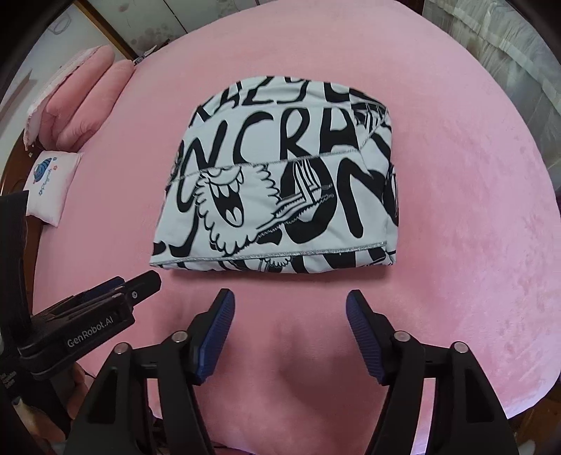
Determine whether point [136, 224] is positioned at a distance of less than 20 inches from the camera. Yes.
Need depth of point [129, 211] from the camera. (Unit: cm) 32.1 centimeters.
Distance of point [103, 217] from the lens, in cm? 34.6 centimeters.
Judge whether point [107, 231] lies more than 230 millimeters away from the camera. Yes.
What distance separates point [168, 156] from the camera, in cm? 32.8 centimeters.
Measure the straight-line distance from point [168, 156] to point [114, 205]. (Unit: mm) 168 millimeters.
